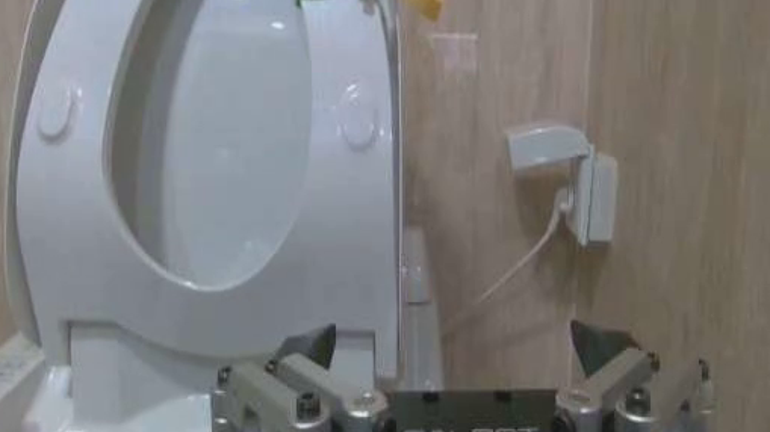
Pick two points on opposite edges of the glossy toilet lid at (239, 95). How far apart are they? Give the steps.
Physical size ≈ 37.1 cm
Edge pixels: (17, 93), (397, 98)
Size in the image = √((397 - 17)² + (98 - 93)²) = 380 px
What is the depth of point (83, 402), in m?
0.51
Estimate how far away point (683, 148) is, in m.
0.53
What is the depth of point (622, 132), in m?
0.70
